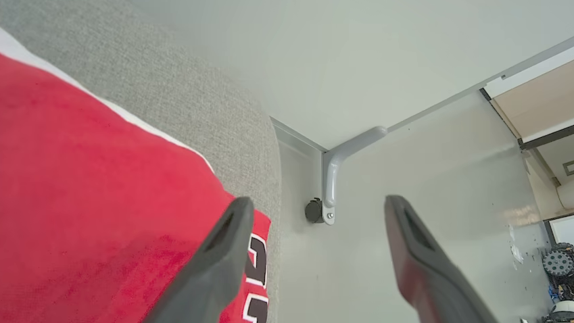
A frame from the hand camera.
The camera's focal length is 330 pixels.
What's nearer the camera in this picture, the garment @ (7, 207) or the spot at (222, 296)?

spot at (222, 296)

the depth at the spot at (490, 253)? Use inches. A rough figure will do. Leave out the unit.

72

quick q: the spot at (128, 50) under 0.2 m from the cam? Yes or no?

No.

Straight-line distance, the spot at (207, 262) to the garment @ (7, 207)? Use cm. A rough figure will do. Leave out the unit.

11

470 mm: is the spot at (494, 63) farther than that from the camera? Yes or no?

Yes.

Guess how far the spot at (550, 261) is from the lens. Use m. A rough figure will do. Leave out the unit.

2.57

